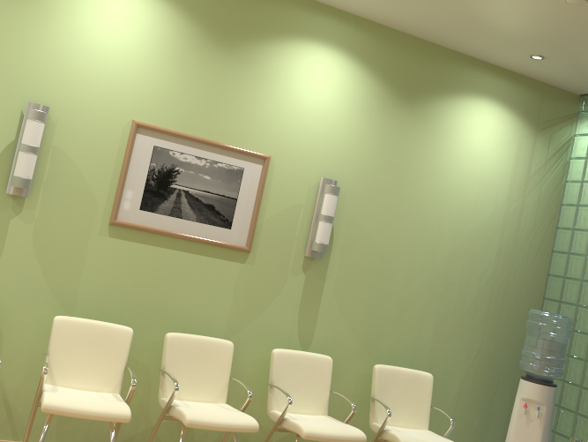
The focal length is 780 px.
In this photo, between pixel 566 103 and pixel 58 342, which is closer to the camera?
pixel 58 342

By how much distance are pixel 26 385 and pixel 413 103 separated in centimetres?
338

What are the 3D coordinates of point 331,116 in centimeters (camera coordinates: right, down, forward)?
(27, -77, 568)

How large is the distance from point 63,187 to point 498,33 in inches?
124

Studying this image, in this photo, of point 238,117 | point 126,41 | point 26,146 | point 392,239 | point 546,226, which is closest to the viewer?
point 26,146

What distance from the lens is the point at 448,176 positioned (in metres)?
6.12

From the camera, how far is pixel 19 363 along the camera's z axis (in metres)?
4.90

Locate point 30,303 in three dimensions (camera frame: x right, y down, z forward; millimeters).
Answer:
(-1645, 516, 4905)

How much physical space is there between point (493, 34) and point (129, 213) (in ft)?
9.28

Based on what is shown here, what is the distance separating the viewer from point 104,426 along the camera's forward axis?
513cm

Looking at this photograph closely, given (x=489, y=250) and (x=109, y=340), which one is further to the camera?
(x=489, y=250)

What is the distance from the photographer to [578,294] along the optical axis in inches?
244

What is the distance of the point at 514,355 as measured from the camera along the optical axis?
6467mm

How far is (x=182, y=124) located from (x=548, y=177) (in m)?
3.17

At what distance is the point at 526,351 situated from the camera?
551 centimetres

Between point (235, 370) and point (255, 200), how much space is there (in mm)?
1185

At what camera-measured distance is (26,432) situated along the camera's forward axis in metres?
4.65

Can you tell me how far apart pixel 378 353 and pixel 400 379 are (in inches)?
10.7

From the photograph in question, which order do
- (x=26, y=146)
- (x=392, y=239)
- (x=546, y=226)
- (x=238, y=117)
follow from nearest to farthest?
(x=26, y=146) < (x=238, y=117) < (x=392, y=239) < (x=546, y=226)

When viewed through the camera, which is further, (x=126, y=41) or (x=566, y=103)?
(x=566, y=103)

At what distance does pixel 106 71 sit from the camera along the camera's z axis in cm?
501

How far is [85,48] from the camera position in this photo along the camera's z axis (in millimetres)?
4950

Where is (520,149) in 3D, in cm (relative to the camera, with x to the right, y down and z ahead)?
(186, -59, 639)
